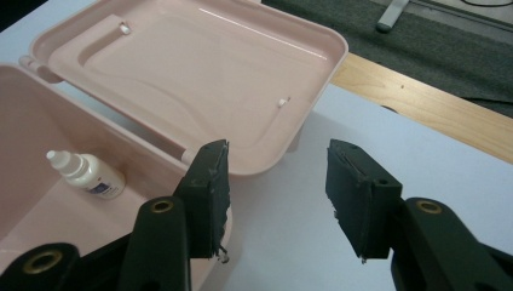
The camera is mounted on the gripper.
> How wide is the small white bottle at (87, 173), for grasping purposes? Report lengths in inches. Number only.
1.1
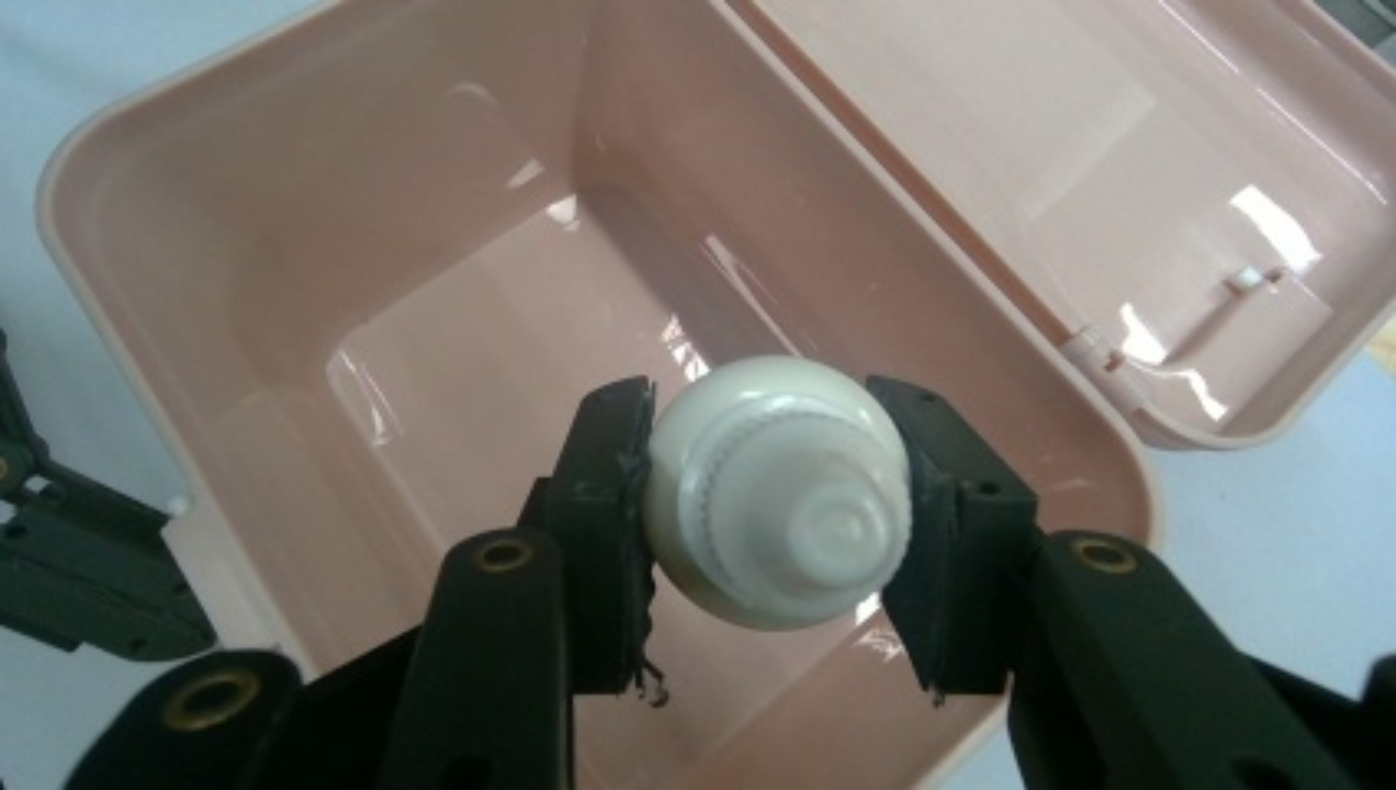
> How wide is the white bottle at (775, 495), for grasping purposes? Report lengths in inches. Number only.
1.2
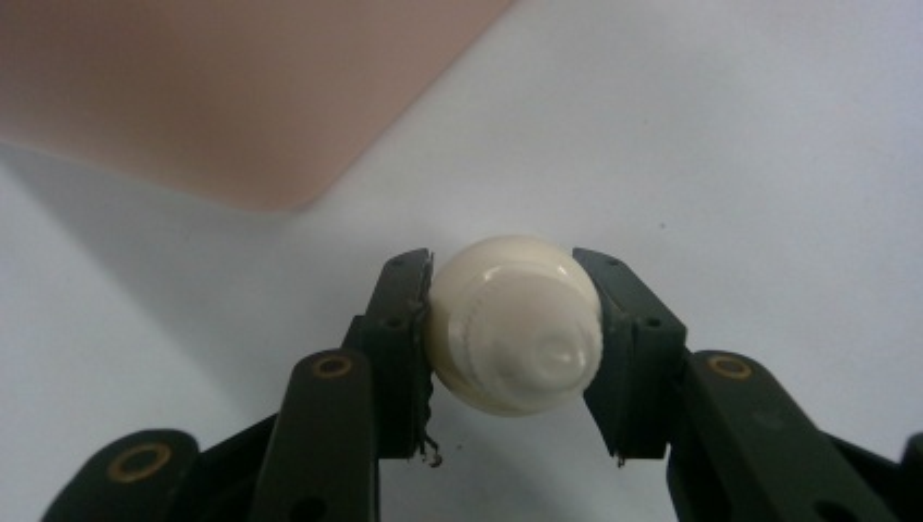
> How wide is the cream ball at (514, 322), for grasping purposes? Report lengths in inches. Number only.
1.1
